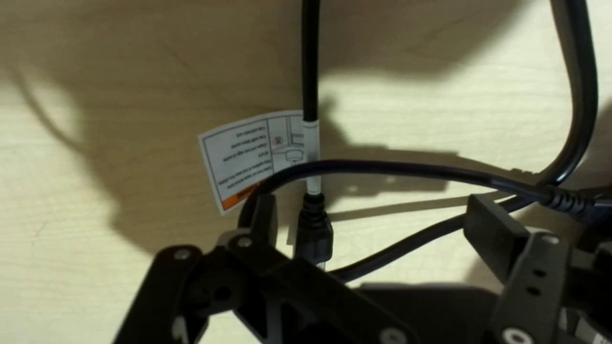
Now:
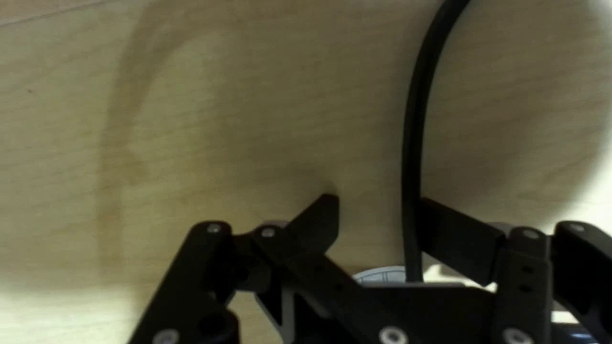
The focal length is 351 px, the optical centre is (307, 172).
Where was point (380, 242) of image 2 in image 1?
[280, 85]
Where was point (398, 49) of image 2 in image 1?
out of view
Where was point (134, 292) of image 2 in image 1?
[44, 117]
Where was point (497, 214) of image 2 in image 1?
[385, 66]
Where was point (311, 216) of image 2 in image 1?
on the gripper
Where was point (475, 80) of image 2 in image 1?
out of view
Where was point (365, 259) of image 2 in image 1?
[266, 102]
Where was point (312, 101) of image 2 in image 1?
out of view
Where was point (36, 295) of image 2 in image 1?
out of view
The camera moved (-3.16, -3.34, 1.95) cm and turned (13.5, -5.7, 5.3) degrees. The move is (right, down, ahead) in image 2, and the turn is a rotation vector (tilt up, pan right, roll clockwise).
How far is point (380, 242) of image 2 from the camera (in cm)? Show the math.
In image 1: (280, 85)
Lens distortion: small
Without the rotation = (280, 85) rotated by (-13.5, 5.7, -5.3) degrees = (311, 171)
Shift in y = 171 − 242 = -71 px
Pixels from centre = 171 − 172 = -1 px
Depth = (focal length × move down − pixels from centre × move ahead) ÷ shift = (351 × (-3.34) − (-1) × 1.95) ÷ (-71) = (-1172.34 − (-1.95)) ÷ (-71) = -1170.39 ÷ (-71) = 16.5 cm
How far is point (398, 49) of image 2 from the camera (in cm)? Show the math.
In image 1: out of view, so can't triangulate
Depth ≈ 13.5 cm
